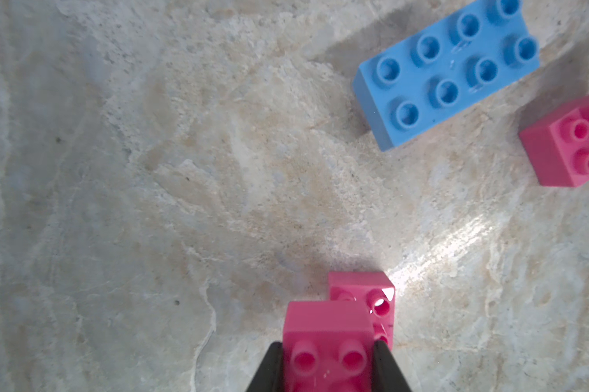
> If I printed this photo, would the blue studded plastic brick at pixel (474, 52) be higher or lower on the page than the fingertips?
In the photo, the blue studded plastic brick at pixel (474, 52) appears higher than the fingertips.
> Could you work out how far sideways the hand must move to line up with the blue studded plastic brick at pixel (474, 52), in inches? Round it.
2 in right, approximately.
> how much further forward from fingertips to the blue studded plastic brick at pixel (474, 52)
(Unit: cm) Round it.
About 5 cm.
